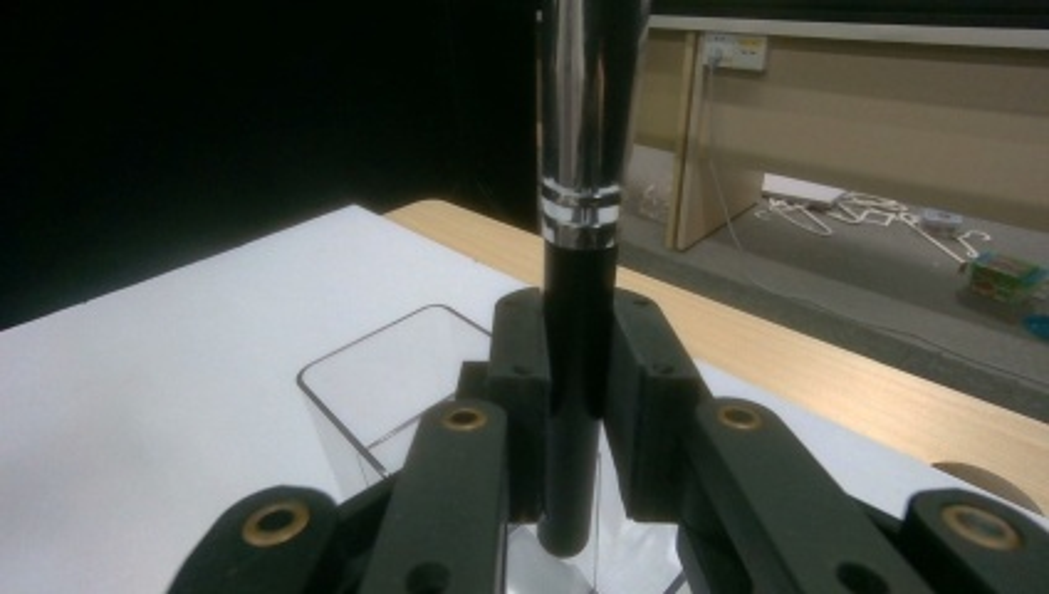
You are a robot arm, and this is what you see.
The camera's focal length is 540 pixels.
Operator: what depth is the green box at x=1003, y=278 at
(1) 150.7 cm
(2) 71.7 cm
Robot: (1)
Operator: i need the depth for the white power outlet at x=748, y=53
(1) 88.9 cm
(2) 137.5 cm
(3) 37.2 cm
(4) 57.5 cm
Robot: (2)
